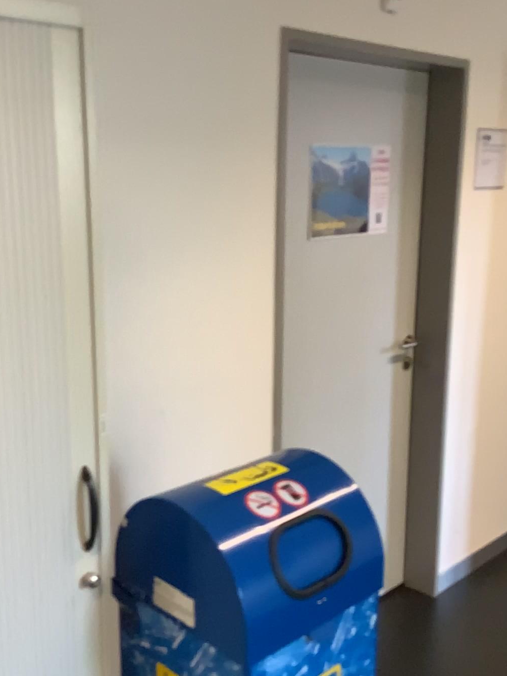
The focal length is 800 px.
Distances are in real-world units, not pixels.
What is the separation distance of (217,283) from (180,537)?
857mm

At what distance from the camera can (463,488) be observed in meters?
3.30

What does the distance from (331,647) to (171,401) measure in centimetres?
77

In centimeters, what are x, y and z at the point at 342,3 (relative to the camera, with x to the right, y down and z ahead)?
(26, -96, 228)

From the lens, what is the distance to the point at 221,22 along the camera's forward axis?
1.96 m

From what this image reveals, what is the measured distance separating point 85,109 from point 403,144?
1.47 metres

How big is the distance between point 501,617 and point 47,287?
244 centimetres

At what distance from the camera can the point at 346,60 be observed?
250 cm

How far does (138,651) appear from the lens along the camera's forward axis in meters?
1.55

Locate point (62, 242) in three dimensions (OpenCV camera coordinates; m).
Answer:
(-0.30, -0.15, 1.24)

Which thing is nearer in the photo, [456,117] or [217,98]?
[217,98]

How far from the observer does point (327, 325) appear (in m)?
2.67

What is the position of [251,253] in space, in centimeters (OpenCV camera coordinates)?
(0, -23, 219)

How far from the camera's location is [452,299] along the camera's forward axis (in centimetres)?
300

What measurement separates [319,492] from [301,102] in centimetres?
133

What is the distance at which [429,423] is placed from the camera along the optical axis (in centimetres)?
313

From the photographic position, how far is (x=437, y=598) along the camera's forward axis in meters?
3.16

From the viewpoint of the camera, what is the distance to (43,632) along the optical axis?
1.33 metres

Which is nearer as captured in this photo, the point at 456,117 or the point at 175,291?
the point at 175,291

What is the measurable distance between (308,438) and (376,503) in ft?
1.94
